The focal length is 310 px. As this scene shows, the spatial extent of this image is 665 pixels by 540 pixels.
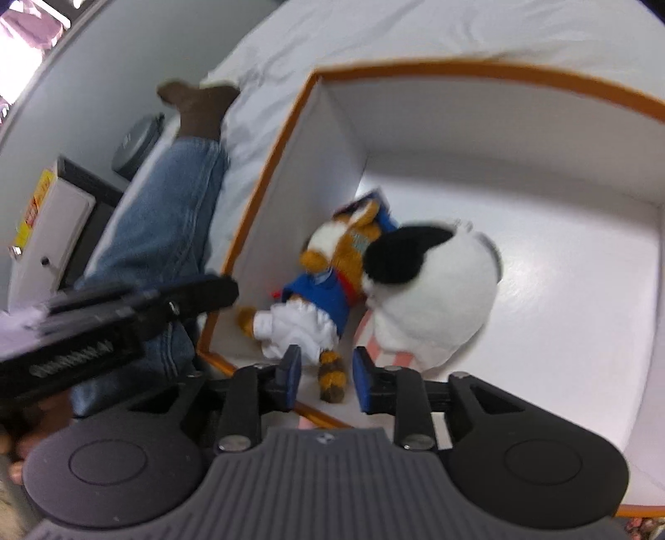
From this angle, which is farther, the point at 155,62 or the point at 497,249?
the point at 155,62

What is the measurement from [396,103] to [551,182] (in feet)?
0.450

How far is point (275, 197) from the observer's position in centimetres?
19.8

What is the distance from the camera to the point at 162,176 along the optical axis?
0.321 m

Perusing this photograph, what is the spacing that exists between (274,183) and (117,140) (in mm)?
1341

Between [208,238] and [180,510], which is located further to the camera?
[208,238]

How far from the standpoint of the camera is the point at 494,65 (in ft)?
0.422

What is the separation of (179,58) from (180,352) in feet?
4.605

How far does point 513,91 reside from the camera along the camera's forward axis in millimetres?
139

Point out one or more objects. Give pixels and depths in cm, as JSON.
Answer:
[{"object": "fox", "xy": [328, 286], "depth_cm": 18.6}, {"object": "black-and-white dog", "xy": [432, 290], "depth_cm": 15.7}]

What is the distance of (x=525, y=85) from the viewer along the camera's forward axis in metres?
0.130

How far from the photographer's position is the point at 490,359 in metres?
0.185

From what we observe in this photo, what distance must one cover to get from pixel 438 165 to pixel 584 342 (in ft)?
0.599

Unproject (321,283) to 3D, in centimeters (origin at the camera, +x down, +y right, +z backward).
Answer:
(0.1, -0.2, -18.5)

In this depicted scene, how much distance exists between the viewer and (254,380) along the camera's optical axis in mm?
86

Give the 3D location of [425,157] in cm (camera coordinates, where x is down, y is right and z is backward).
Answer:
(-10.8, 8.7, -24.8)

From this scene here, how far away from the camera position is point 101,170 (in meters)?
1.057

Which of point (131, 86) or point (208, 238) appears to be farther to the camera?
point (131, 86)
